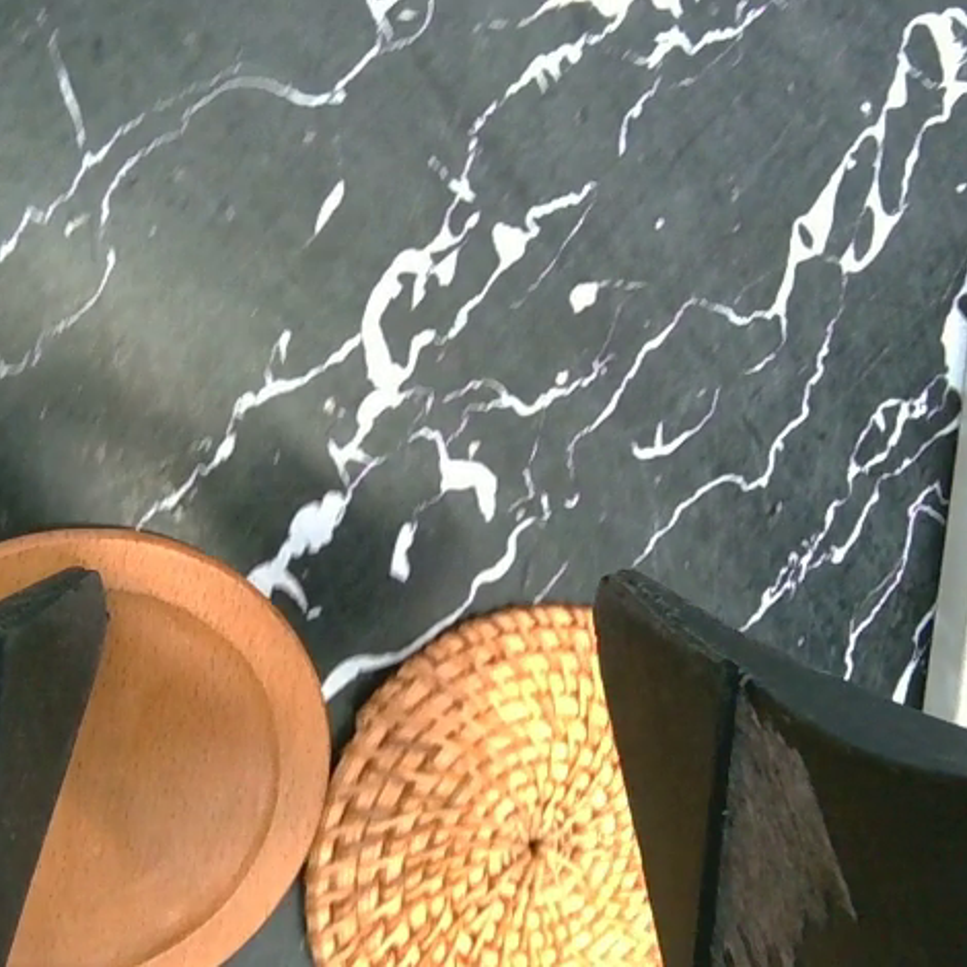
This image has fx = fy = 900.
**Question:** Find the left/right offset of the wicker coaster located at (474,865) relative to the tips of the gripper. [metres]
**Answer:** 0.026 metres right.

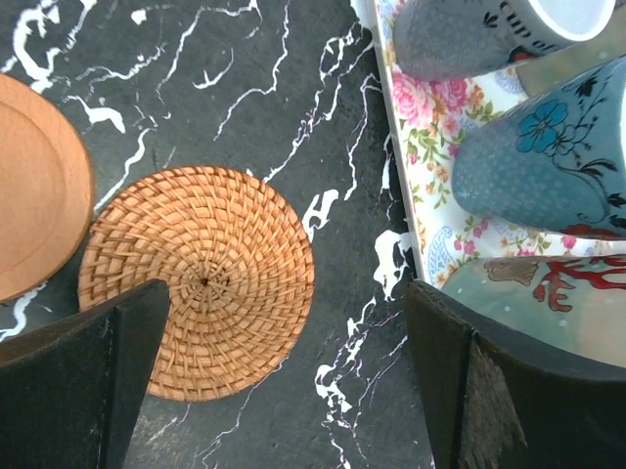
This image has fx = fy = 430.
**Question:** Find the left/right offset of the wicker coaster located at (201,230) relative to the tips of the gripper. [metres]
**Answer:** 0.038 metres left.

